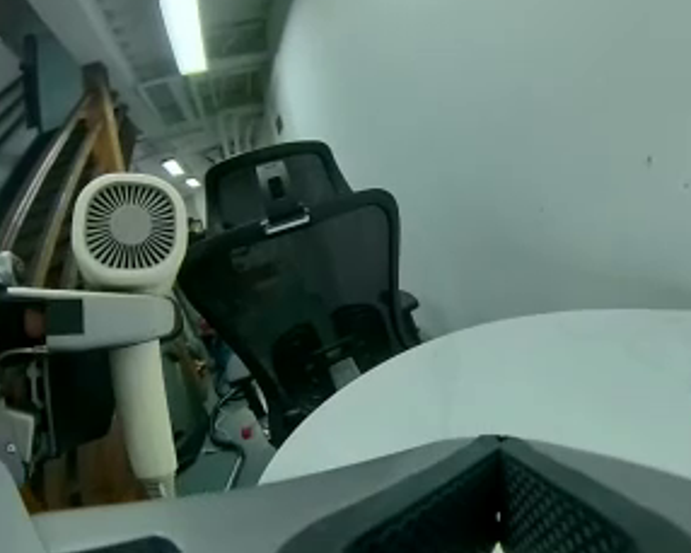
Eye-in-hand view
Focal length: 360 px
(1) Depth ordering question: the spot at pixel <259, 380> in front of the spot at pixel <387, 377> relative to the camera?
Solution: No.
(2) Depth ordering question: the spot at pixel <288, 121> in front of the spot at pixel <172, 126> relative to the camera?
Solution: Yes.
(3) Next, the distance between the spot at pixel <259, 380> and the spot at pixel <556, 56>. (in cm) A rough figure will do. Reply in plain English.
Solution: The 3D distance between the spot at pixel <259, 380> and the spot at pixel <556, 56> comes to 95 centimetres.
(4) Along the optical axis, what's the offset from the spot at pixel <240, 163> to the spot at pixel <339, 107>, in cm? A rough figure will do. Reply in plain English.
Solution: The distance from the camera to the spot at pixel <339, 107> exceeds that to the spot at pixel <240, 163> by 77 centimetres.
(5) Tell me how far into the scene the spot at pixel <556, 56> sits, measured from the camera. (in cm) A rough figure will do. Reply in plain English.
Solution: Looking through the camera, the spot at pixel <556, 56> is about 45 centimetres away.
(6) Could you work out the distance between the spot at pixel <240, 163> and the spot at pixel <387, 377>, in cm? A rough figure will do. Reply in plain English.
Solution: distance from the spot at pixel <240, 163> to the spot at pixel <387, 377> is roughly 55 centimetres
